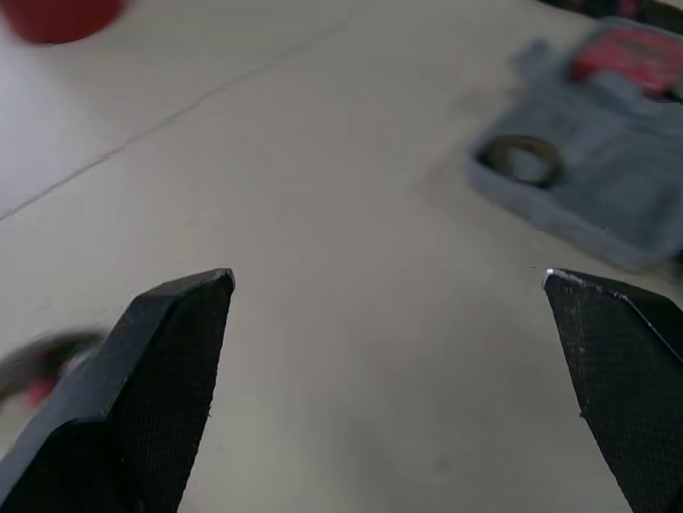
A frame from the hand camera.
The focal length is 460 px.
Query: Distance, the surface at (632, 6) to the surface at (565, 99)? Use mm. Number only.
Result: 144
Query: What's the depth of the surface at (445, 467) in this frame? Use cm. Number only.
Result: 14.1
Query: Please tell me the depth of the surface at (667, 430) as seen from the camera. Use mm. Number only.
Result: 63
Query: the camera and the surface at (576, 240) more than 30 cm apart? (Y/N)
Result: N
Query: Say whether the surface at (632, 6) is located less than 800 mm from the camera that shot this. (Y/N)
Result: Y
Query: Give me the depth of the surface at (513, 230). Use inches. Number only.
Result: 9.8
